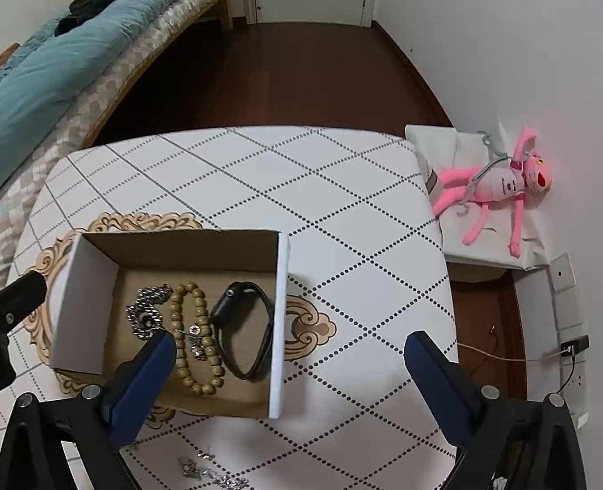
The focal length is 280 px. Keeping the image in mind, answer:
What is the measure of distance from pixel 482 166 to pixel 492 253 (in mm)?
243

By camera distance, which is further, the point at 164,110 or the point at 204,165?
the point at 164,110

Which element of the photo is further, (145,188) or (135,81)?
(135,81)

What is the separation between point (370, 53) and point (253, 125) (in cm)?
97.8

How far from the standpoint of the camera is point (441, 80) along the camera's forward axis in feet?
3.000

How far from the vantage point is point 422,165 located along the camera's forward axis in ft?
1.146

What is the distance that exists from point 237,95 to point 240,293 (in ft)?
3.686

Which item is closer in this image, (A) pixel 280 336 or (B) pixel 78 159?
(A) pixel 280 336

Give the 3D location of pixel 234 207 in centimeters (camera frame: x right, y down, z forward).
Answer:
(-6.7, -3.8, 27.0)

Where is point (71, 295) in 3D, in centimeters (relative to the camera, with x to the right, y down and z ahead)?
(-18.4, 3.9, 16.0)

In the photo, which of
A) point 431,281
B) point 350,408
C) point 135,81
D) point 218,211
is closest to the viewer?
point 350,408

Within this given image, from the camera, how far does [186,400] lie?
0.166 metres

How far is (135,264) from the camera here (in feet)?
0.748

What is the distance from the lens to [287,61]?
1.215 meters

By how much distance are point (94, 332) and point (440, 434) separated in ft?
1.048

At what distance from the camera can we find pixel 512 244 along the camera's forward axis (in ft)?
1.706

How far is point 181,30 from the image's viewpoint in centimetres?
78.4

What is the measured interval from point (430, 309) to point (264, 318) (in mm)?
150

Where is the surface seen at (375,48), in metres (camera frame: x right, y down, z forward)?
(0.480, -1.239, 1.368)

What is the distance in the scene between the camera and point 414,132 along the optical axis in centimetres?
68.6

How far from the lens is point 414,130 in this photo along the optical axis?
0.690 m

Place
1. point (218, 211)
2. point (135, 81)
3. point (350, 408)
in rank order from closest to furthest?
point (350, 408), point (218, 211), point (135, 81)

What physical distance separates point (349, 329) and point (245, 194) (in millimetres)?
166
